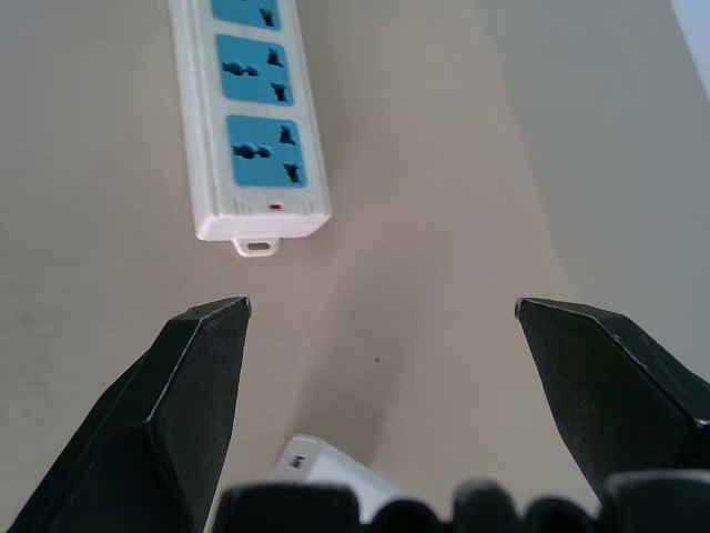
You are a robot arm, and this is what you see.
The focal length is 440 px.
How far does pixel (162, 104) lie from the point of view of this shot? ~21.7 cm
Depth ordering question: pixel (280, 23) in front of pixel (607, 385) relative to the camera? No
Which is closer to where the photo was taken from, pixel (181, 157) or pixel (657, 470)? Pixel (657, 470)
Depth of pixel (223, 394) from the viewer? ~8.6 cm
What distance separates pixel (326, 485) from the camera? ~4.9 cm
Pixel (162, 104) to pixel (181, 157), how far? ~2.8 cm
